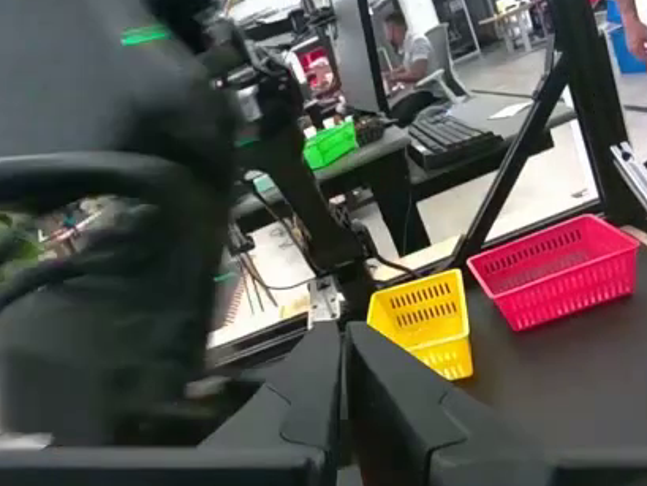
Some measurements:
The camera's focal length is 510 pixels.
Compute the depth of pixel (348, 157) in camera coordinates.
Approx. 1.069 m.
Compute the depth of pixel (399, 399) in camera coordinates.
Approx. 0.070 m.
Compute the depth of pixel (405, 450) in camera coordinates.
Approx. 0.067 m.
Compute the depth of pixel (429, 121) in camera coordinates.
Approx. 1.292 m.
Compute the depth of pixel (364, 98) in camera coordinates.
Approx. 1.095 m.
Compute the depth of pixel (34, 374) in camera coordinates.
Approx. 0.138 m.
